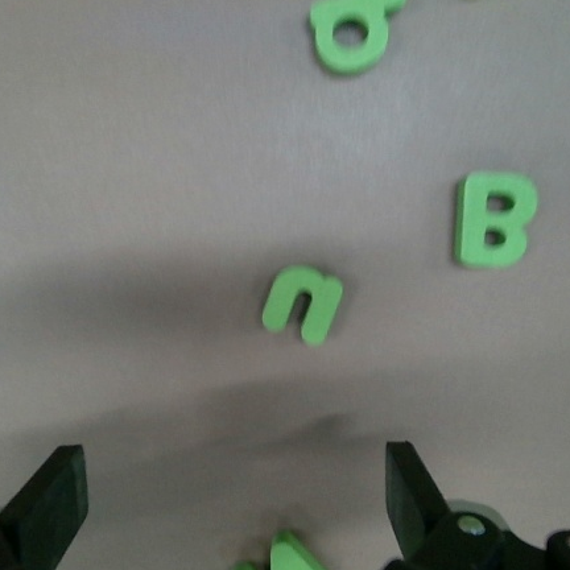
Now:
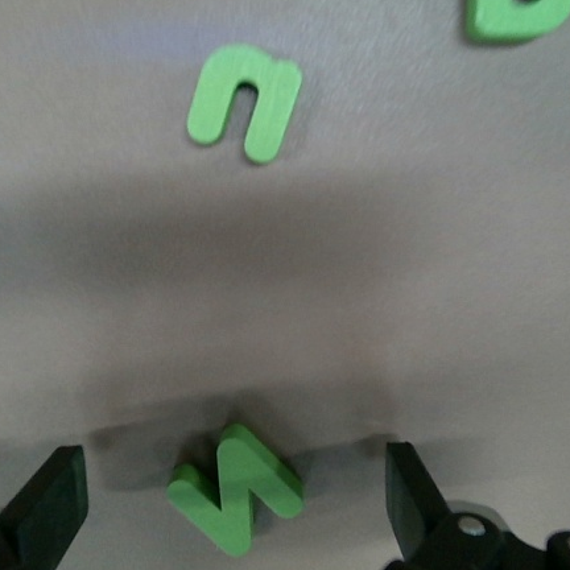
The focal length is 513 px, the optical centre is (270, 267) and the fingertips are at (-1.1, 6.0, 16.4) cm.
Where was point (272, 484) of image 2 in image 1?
out of view
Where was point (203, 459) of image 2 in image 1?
[260, 561]
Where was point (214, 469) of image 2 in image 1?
[268, 569]
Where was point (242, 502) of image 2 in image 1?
out of view
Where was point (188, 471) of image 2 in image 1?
out of view
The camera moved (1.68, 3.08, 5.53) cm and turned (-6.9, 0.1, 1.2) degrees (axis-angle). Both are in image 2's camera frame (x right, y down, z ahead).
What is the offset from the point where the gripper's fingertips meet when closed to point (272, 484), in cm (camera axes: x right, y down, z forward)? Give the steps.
Match in image 1: out of view, so can't triangulate
Depth ~ 14.4 cm
Right of the camera = (x - centre x) * depth / focal length = (272 - 270) * 14.4 / 513 = 0.1 cm
Down from the camera = (y - centre y) * depth / focal length = (484 - 267) * 14.4 / 513 = 6.1 cm
From the fingertips = (right, down, depth) - fingertips = (0.1, 6.1, 14.4) - (-1.1, 6.0, 16.4) = (1.2, 0.1, -2.0) cm
Between the fingers? yes
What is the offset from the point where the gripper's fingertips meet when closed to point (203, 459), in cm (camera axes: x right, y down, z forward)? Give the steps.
Match in image 1: (260, 561)
Lens distortion: small
Without the rotation = (260, 561) rotated by (6.9, -0.1, -1.2) degrees = (265, 484)
Parallax in x = 265 - 203 = 62 px
Pixels from centre = 265 - 270 = -5 px
Depth = (focal length * move right - pixels from centre * move ahead) / parallax = (513 * 1.68 - (-5) * 5.53) / 62 = (861.84 - (-27.65)) / 62 = 889.49 / 62 = 14.3 cm
Right of the camera = (x - centre x) * depth / focal length = (203 - 270) * 14.3 / 513 = -1.9 cm
Down from the camera = (y - centre y) * depth / focal length = (459 - 267) * 14.3 / 513 = 5.4 cm
From the fingertips = (right, down, depth) - fingertips = (-1.9, 5.4, 14.3) - (-1.1, 6.0, 16.4) = (-0.8, -0.6, -2.1) cm
Between the fingers? yes
